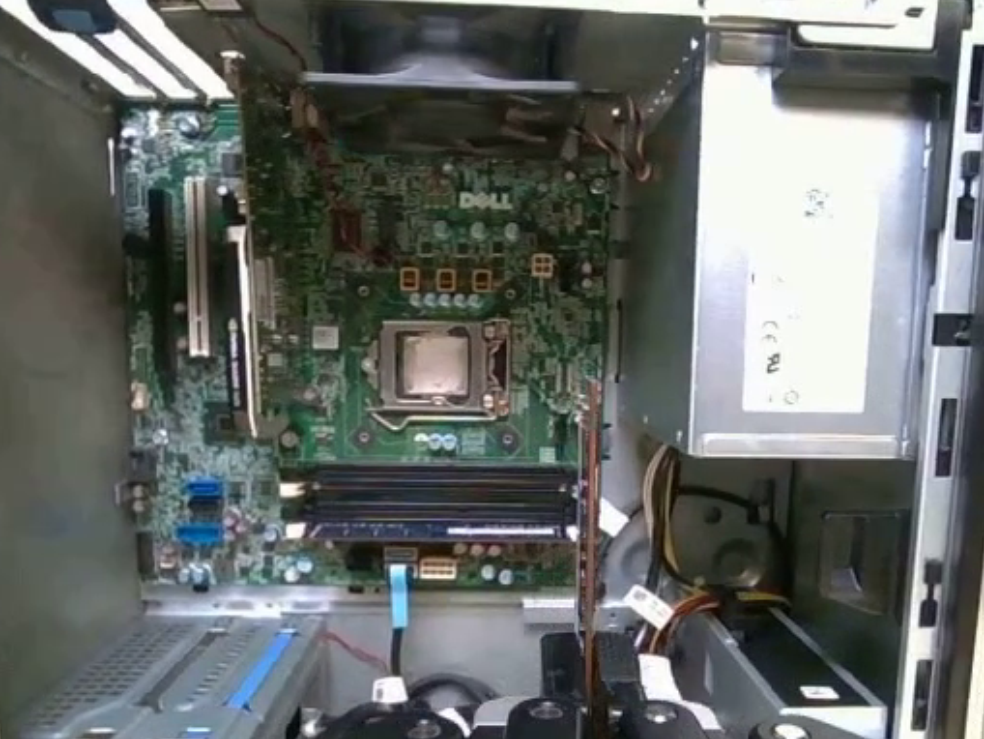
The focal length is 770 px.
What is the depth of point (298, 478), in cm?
38.8
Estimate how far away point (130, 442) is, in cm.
39.3
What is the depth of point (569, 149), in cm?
36.2
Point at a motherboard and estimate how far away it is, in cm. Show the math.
Pixel: (366, 333)
Edges: (131, 332), (604, 329)
Span in the image = sqrt((604 - 131)^2 + (332 - 329)^2) = 473 px
Actual span: about 24.3 cm
Depth = focal length * actual span / span in the image = 770 * 24.3 / 473 = 39.6 cm
